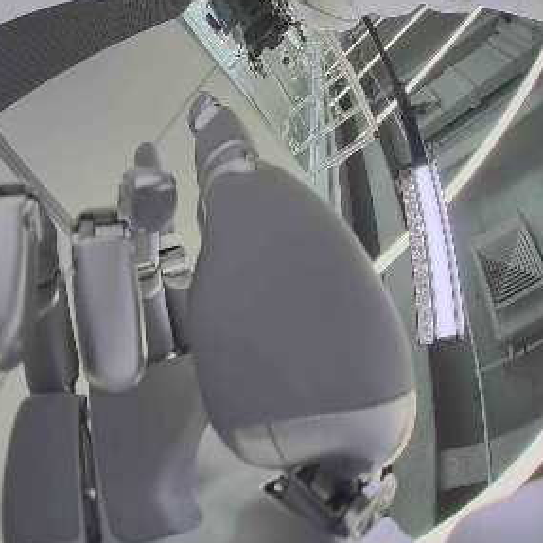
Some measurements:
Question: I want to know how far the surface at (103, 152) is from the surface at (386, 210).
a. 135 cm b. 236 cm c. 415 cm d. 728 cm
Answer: b. 236 cm

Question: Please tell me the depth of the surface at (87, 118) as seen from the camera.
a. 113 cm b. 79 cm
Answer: b. 79 cm

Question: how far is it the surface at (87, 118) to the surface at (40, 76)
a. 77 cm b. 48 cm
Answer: a. 77 cm

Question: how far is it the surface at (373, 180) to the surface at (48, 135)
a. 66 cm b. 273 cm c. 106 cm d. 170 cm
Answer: b. 273 cm

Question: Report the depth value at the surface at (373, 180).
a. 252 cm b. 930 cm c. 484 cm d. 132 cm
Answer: a. 252 cm

